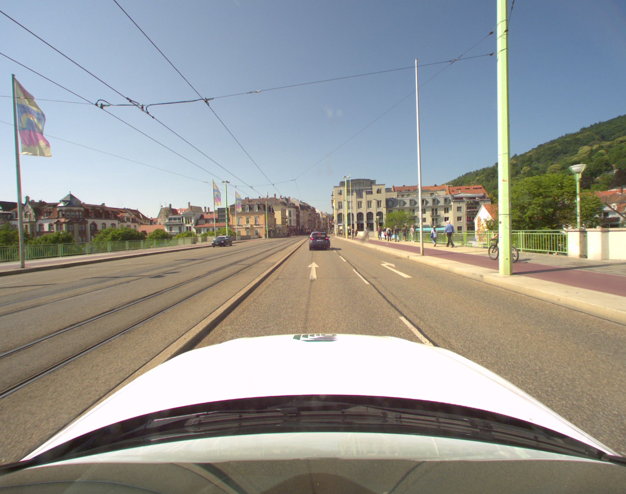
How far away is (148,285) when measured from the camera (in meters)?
7.77

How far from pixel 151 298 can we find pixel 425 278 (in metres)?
7.60

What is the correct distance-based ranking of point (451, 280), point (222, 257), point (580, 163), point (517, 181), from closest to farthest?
1. point (451, 280)
2. point (580, 163)
3. point (222, 257)
4. point (517, 181)

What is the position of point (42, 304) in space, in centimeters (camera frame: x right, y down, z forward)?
(-585, 123, 579)

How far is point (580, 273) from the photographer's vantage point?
723 cm

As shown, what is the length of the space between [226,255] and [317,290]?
1252 centimetres

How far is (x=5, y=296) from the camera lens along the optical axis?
6.77 m

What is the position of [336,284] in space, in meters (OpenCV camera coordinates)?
(0.65, 1.06, 7.65)

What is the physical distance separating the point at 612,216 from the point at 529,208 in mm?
32516

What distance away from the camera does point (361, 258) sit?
15084 mm

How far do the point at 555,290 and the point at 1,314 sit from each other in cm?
1121

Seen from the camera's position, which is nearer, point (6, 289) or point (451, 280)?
point (451, 280)

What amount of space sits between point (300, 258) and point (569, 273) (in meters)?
11.3

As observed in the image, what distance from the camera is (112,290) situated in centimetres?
716

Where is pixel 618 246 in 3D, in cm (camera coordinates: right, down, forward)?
(1034, -1, 912)

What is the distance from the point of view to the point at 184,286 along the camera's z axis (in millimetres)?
7633

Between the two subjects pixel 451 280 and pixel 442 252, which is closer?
pixel 451 280

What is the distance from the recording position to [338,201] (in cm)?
7828

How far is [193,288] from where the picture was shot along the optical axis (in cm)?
720

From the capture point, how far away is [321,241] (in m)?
21.3

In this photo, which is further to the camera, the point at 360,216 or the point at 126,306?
the point at 360,216

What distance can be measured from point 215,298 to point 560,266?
33.2ft

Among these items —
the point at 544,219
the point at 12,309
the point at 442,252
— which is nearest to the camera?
the point at 12,309
